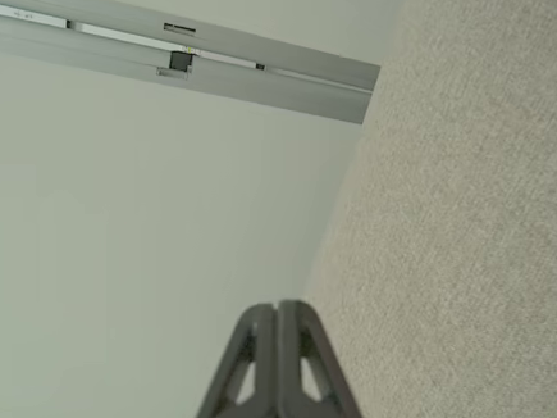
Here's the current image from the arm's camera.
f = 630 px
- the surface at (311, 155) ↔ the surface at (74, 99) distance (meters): 0.266
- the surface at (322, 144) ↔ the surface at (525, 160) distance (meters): 0.505
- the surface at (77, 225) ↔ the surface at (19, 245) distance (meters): 0.071
